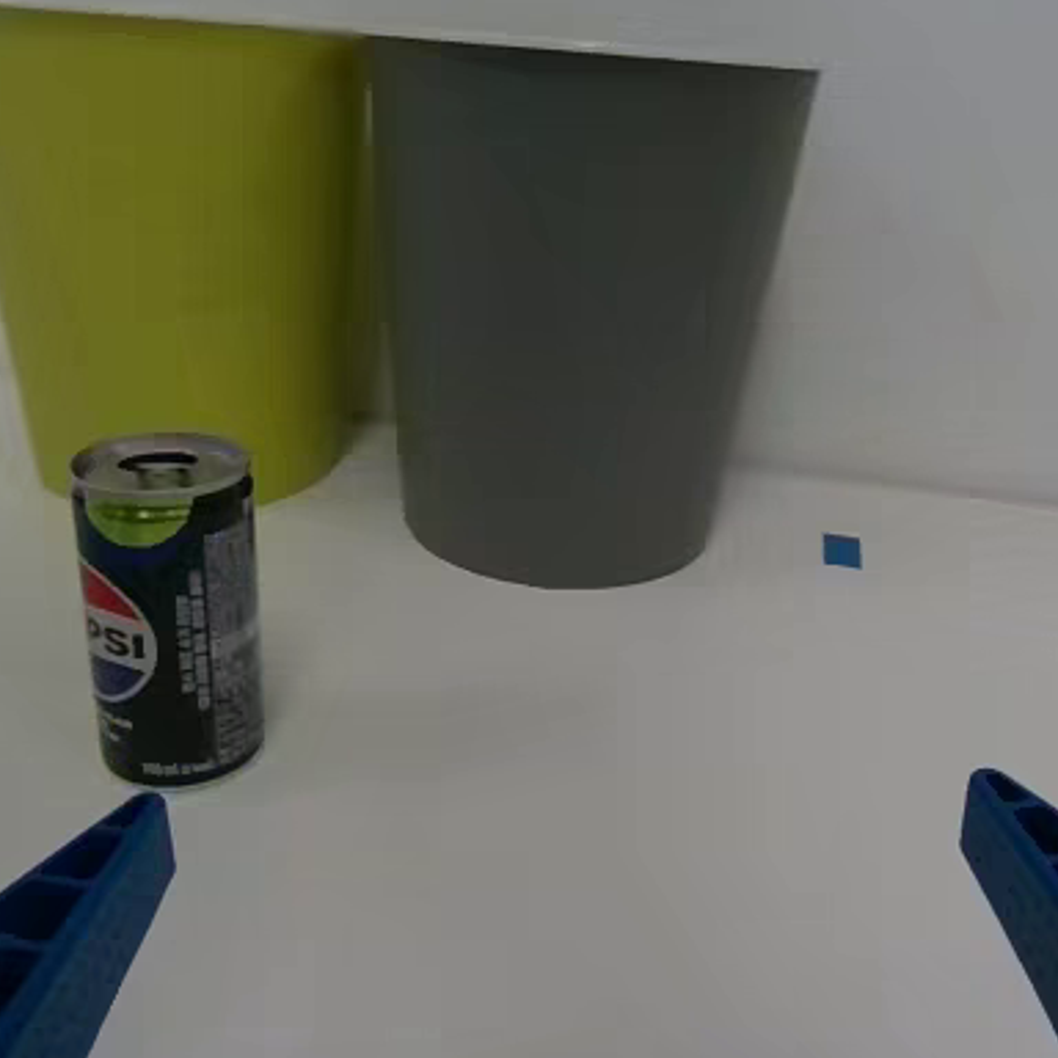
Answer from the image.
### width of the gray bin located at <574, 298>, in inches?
Approx. 6 inches.

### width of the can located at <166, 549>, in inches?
Approx. 2 inches.

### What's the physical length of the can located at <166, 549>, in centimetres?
Approx. 11 centimetres.

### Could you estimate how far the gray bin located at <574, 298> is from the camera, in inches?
Approx. 17 inches.

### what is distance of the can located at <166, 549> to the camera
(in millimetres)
Approx. 309 millimetres.

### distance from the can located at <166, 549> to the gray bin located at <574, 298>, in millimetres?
Approx. 193 millimetres.

